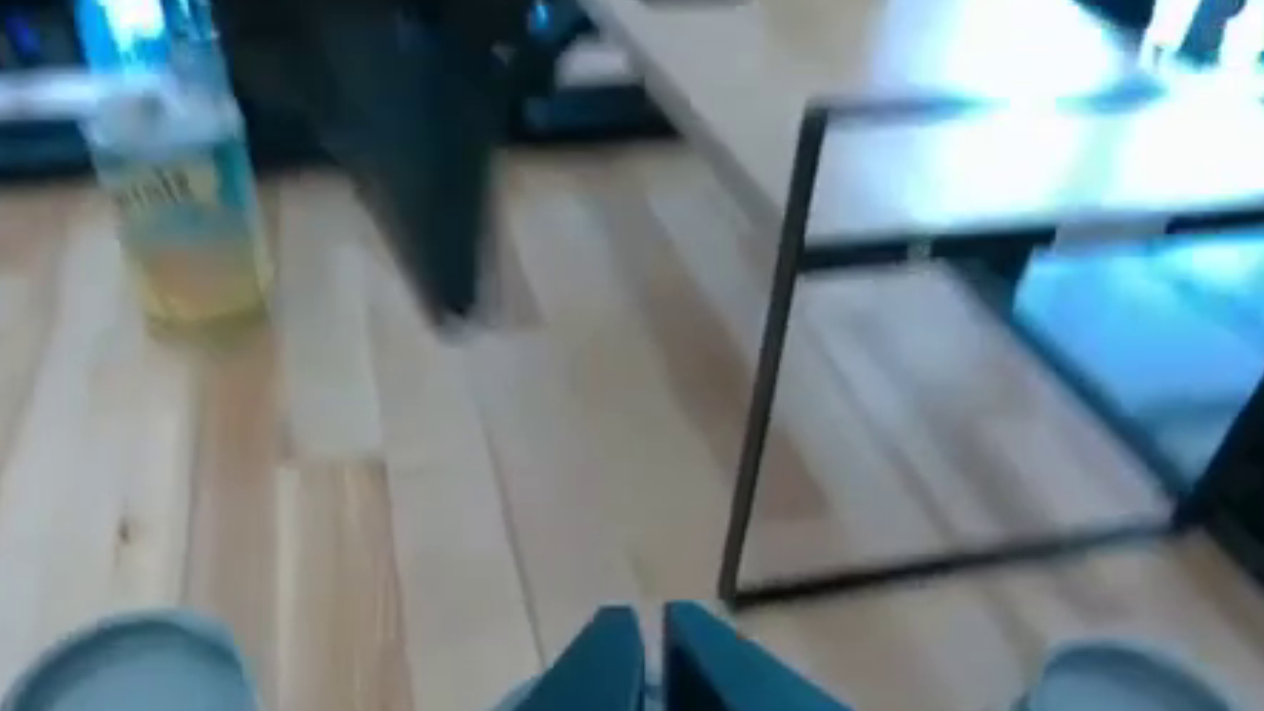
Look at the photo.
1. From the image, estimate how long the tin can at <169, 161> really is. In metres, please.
0.112 m.
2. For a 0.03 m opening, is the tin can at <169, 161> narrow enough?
No.
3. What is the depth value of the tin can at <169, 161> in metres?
0.391 m.
